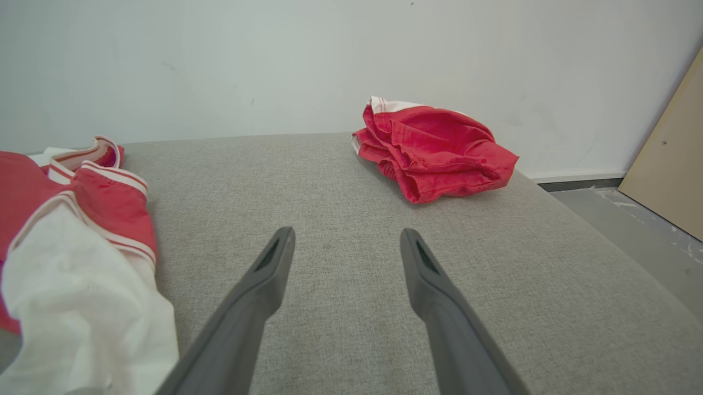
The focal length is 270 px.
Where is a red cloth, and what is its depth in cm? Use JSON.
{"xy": [420, 137], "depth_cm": 31.9}
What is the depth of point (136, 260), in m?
0.174
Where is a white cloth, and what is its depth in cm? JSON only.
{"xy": [123, 360], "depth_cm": 13.8}
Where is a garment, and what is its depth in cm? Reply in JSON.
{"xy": [101, 267], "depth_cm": 15.2}
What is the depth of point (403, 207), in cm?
26.9
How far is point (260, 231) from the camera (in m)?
0.232
